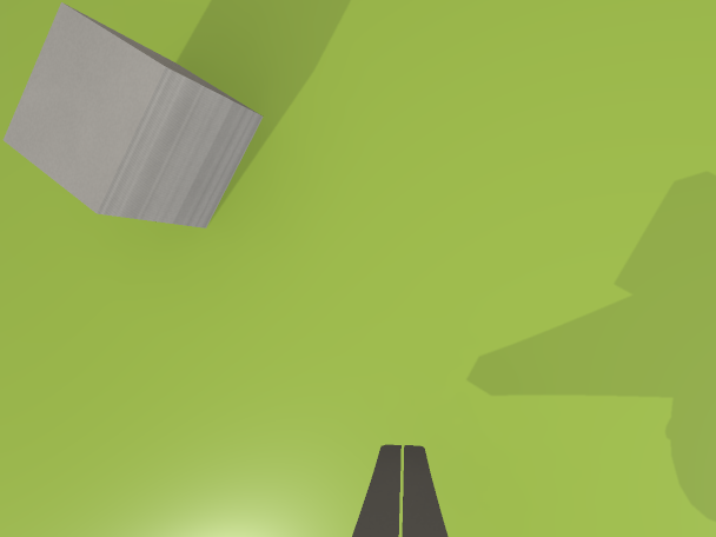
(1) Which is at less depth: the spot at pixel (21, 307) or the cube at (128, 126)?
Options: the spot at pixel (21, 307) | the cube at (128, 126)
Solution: the cube at (128, 126)
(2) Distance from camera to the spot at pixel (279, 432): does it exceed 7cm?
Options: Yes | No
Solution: Yes
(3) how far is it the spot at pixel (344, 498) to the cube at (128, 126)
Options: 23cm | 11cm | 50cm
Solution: 11cm
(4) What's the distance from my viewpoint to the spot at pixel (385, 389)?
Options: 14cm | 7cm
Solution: 14cm
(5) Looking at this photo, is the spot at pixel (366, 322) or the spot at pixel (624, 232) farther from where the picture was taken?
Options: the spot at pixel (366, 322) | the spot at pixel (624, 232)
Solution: the spot at pixel (366, 322)
